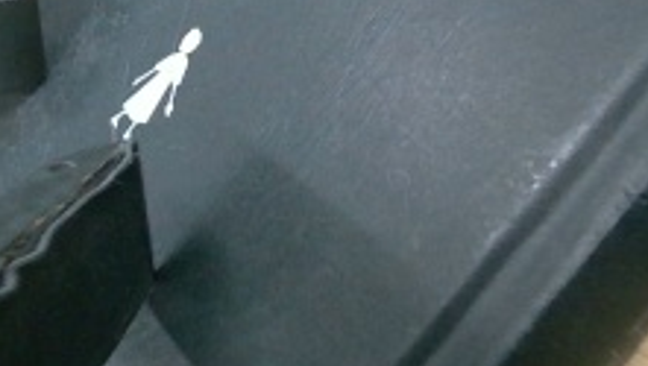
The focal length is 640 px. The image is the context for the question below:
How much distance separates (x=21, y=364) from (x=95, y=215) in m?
0.017

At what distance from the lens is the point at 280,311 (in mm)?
83

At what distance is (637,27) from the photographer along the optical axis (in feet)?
0.220

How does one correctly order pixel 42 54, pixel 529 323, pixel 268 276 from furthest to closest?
pixel 42 54 → pixel 268 276 → pixel 529 323

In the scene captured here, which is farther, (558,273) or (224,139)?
(224,139)

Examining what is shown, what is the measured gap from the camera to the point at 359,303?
7.6 cm

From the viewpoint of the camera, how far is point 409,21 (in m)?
0.086

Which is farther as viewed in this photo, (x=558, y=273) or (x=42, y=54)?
(x=42, y=54)

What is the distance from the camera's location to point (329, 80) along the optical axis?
0.297 ft

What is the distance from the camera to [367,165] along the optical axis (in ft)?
0.269

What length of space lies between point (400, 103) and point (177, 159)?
0.039 meters

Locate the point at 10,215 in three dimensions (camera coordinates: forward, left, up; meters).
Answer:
(0.074, 0.034, -0.003)

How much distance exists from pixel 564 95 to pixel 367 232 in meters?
0.029

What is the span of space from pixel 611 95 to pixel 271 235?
1.85 inches

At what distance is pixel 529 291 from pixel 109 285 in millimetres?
50

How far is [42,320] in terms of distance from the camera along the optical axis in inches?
2.79

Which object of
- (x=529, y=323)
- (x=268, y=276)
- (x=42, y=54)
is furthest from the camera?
(x=42, y=54)

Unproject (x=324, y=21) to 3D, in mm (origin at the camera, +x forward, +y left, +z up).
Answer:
(95, 0, 24)

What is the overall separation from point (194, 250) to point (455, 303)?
42mm

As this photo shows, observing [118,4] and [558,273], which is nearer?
[558,273]

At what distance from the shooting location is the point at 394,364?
0.070 meters

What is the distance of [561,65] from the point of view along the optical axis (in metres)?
0.071

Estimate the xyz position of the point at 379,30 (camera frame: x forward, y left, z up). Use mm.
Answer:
(88, -8, 22)
